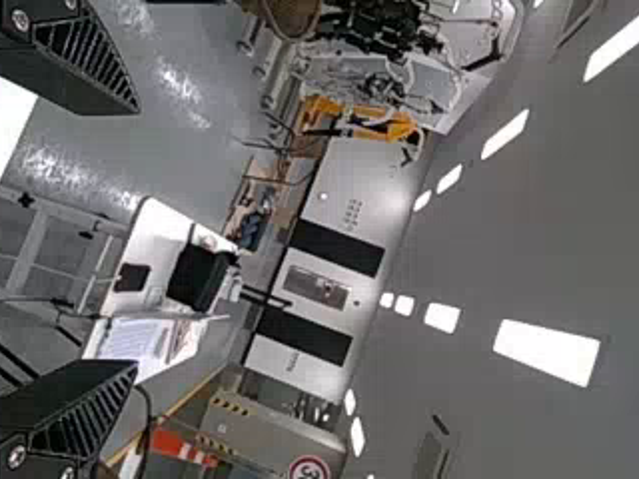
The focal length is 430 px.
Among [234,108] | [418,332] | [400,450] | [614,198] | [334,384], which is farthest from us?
[334,384]

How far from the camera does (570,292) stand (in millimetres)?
2843

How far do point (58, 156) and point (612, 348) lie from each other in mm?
2804

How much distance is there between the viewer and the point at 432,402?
441.2 cm

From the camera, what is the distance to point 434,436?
4058mm

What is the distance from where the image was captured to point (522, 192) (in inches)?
163.91

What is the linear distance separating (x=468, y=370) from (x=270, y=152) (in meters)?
3.215

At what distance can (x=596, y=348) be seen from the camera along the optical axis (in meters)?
2.401

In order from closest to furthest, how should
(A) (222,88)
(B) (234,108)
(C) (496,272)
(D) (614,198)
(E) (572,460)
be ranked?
1. (E) (572,460)
2. (D) (614,198)
3. (A) (222,88)
4. (B) (234,108)
5. (C) (496,272)

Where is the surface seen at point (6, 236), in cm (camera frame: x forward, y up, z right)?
(155.2, 1.1, -117.0)

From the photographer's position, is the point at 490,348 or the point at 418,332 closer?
the point at 490,348

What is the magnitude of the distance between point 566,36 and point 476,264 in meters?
2.493

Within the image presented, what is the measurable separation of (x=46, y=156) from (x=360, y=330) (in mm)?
8194

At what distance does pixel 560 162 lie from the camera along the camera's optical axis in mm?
3646

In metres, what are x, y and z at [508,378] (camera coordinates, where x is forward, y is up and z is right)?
(3.183, -1.004, 1.359)

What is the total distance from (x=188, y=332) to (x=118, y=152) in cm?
100.1

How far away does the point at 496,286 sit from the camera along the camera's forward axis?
12.982 ft

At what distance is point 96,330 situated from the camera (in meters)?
1.041

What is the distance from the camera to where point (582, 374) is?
2442mm

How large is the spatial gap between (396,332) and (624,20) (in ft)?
15.910

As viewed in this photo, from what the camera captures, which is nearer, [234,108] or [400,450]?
[234,108]

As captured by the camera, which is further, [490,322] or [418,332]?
[418,332]

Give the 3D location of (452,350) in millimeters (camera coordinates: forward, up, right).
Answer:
(4403, -1113, 1326)
